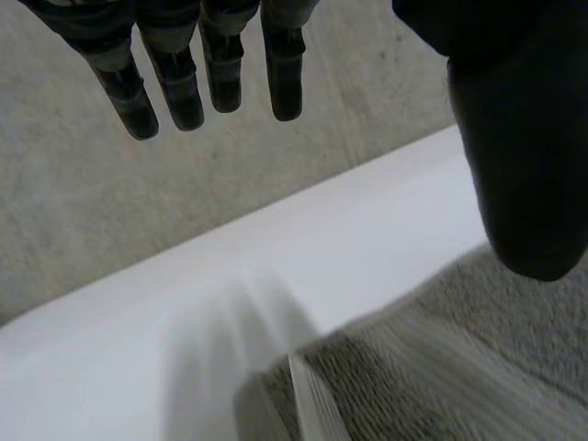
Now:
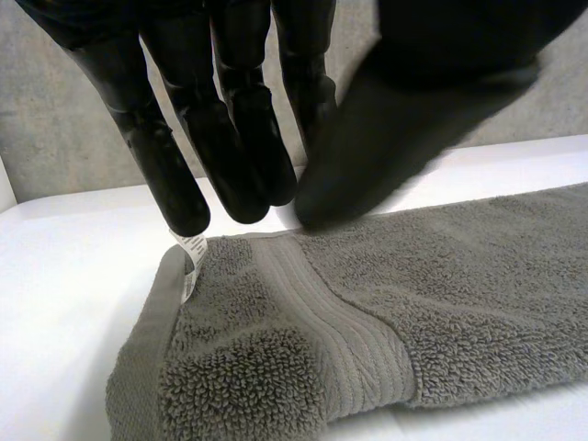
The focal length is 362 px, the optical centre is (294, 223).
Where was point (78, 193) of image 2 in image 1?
[63, 296]
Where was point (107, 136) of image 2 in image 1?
[80, 218]
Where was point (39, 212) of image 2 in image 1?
[19, 341]
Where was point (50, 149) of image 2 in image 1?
[13, 255]
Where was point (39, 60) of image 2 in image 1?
out of view
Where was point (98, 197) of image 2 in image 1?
[89, 296]
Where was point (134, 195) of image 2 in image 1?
[133, 280]
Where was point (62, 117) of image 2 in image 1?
[18, 212]
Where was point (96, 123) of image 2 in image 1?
[62, 207]
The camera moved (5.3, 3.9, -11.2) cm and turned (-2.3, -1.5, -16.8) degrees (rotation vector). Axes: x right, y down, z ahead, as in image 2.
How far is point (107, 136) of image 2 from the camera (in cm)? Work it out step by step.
Same point in image 1: (80, 218)
Lens distortion: small
Without the rotation = (80, 218) rotated by (2.3, 1.5, 16.8) degrees = (104, 144)
Parallax in y = 144 - 136 = 8 px, too small to triangulate
Depth by eye ≈ 60.0 cm
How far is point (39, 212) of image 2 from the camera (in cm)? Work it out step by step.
Same point in image 1: (19, 341)
Lens distortion: small
Without the rotation = (19, 341) rotated by (2.3, 1.5, 16.8) degrees = (16, 243)
Parallax in y = 243 - 212 = 31 px
Pixels from centre = 243 - 223 = 20 px
Depth = (focal length × move down - pixels from centre × move ahead) / parallax = (362 × 3.9 - 20 × (-11.2)) / 31 = (1411.8 - (-224)) / 31 = 1635.8 / 31 = 52.8 cm
